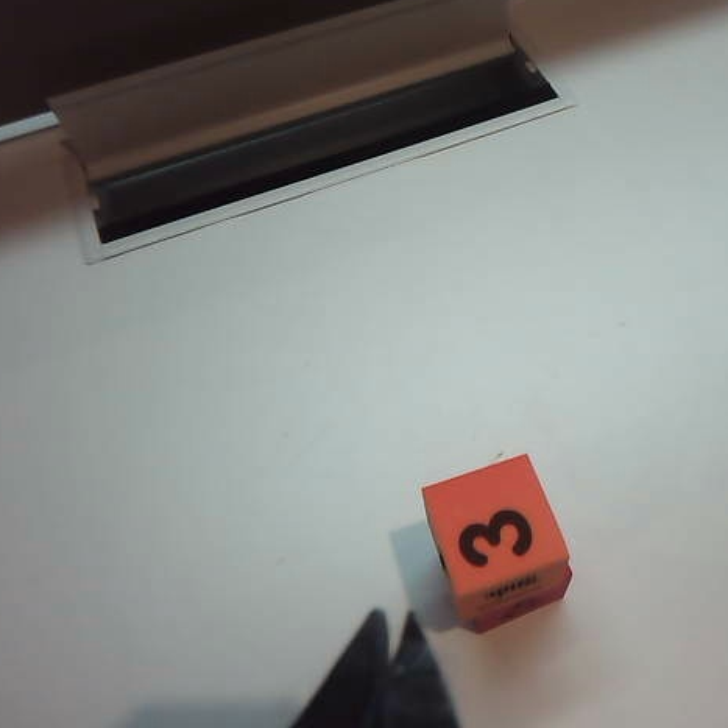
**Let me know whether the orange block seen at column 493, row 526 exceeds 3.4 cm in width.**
yes

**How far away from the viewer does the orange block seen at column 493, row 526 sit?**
30.4 cm

